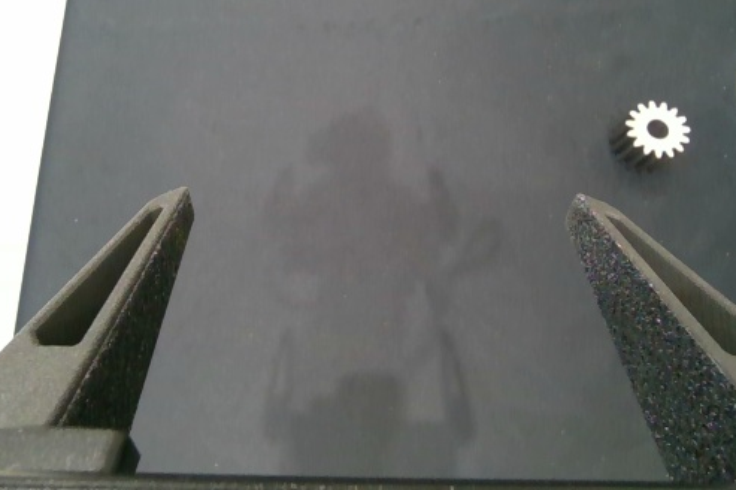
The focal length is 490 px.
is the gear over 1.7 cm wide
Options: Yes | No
Yes

